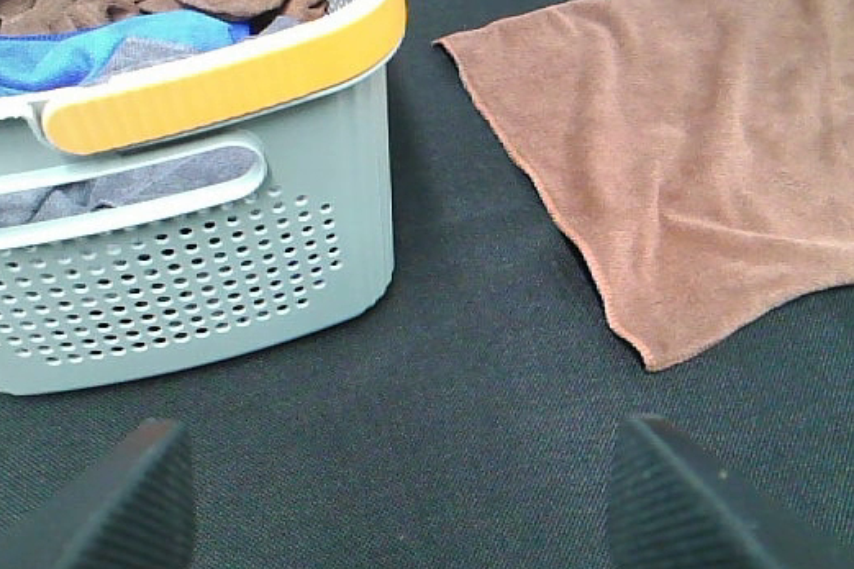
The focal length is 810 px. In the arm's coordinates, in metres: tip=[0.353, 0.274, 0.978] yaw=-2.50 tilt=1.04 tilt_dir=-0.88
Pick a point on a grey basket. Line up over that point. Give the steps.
Grey basket: at (174, 251)
Going straight down, the gripper lands: below the image
Offset right in the image ≈ -0.107 m
Offset up in the image ≈ 0.173 m
Image right, in the arm's axes = (cos(yaw), sin(yaw)) = (cos(-2.50), sin(-2.50)) = (-0.801, -0.598)
Image up, in the arm's axes = (-sin(yaw), cos(yaw)) = (0.598, -0.801)
Move = offset right × image right + offset up × image up = -0.107 × (-0.801, -0.598) + 0.173 × (0.598, -0.801) = (0.189, -0.075) m
Goal = tip + move = (0.353, 0.274) + (0.189, -0.075) = (0.542, 0.199) m
Distance to move = √(0.189² + (-0.075)²) = 0.203 m
Lined up to begin with (within 0.02 m)? 0.203 ≥ 0.02, so no
